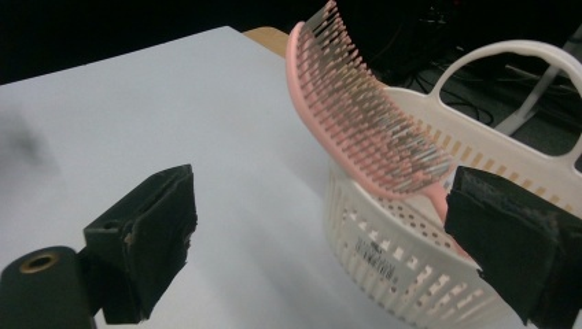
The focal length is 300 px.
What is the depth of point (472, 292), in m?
0.148
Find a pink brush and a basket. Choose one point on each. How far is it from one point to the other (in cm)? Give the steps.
Pink brush: pixel (372, 139), depth: about 16.7 cm
Basket: pixel (393, 247), depth: about 15.9 cm
Difference in the image plane: about 5.9 cm
Depth difference = 16.7 - 15.9 = 0.8 cm
Straight-line distance = sqrt(difference in the image plane^2 + depth difference^2) = sqrt(5.9^2 + 0.8^2) = 6.0 cm
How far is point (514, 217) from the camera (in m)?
0.068
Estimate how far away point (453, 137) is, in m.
0.222
